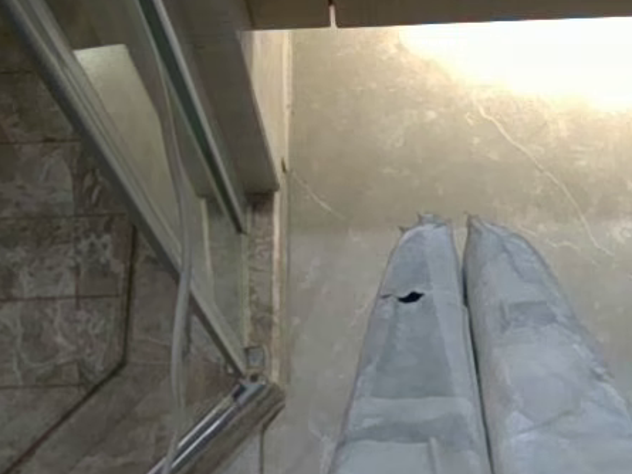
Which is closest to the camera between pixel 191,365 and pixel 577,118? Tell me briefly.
Pixel 191,365, I think.
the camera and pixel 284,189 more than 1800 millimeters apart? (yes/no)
no
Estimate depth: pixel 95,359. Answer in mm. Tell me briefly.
It's roughly 779 millimeters from the lens.
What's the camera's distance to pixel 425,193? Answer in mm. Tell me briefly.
Its depth is about 855 millimeters.
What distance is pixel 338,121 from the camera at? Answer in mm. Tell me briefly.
894 millimeters.
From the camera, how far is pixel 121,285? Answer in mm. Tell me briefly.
Roughly 816 millimeters.
